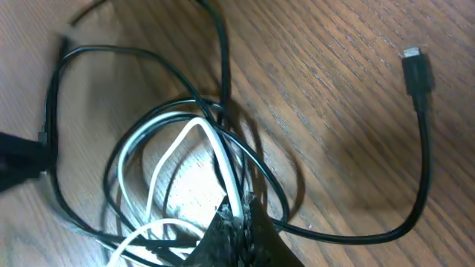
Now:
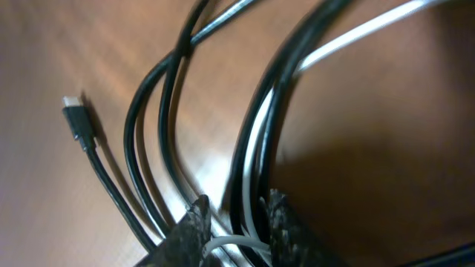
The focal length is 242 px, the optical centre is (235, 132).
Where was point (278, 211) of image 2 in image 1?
on the gripper
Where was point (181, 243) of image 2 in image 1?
on the gripper
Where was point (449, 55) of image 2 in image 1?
[343, 126]
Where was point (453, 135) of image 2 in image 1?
[336, 166]
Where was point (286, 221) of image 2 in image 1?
on the gripper
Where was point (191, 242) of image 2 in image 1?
on the gripper
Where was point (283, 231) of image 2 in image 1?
on the gripper
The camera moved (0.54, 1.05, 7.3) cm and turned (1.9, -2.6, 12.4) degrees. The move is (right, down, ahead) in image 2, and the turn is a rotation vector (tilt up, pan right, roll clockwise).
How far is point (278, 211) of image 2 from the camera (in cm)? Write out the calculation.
Same point in image 1: it moves with the camera, so can't triangulate
Depth ≈ 7.8 cm
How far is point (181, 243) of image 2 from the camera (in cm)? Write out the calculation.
Same point in image 1: it moves with the camera, so can't triangulate
Depth ≈ 6.0 cm
